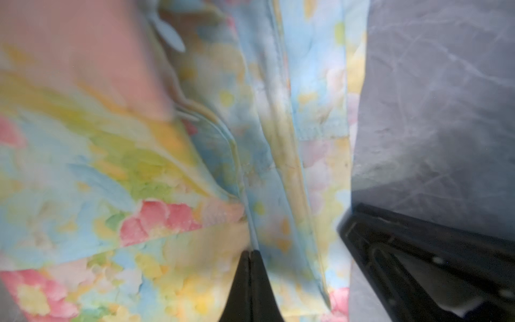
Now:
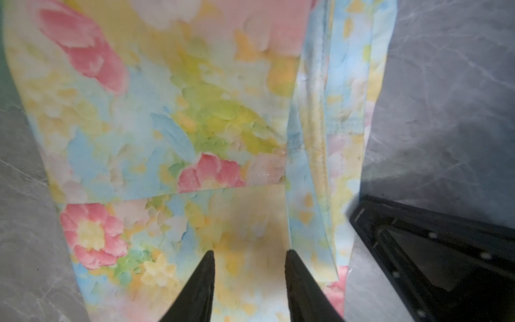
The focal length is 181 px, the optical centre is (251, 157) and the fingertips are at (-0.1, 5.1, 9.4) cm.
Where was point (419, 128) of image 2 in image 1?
[391, 138]
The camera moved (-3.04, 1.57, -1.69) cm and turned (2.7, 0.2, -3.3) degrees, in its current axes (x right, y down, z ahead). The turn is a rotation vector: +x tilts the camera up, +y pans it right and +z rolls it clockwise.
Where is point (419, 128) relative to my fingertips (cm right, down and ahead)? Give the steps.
Match in image 1: (391, 138)
Lens distortion: small
Corrected for the turn = (391, 138) rotated by (-2.7, -0.2, 3.3) degrees = (390, 155)
Parallax in x = 390 - 419 = -29 px
Pixels from centre = 390 - 251 = 139 px
Depth = (focal length * move right - pixels from centre * move ahead) / parallax = (181 * (-3.04) - 139 * (-1.69)) / (-29) = (-550.24 - (-234.91)) / (-29) = -315.33 / (-29) = 10.9 cm
Right of the camera ~ 10.2 cm
Down from the camera ~ -1.6 cm
From the fingertips = (right, down, depth) - fingertips = (10.2, -1.6, 10.9) - (-0.1, 5.1, 9.4) = (10.3, -6.7, 1.5) cm
Between the fingers? no
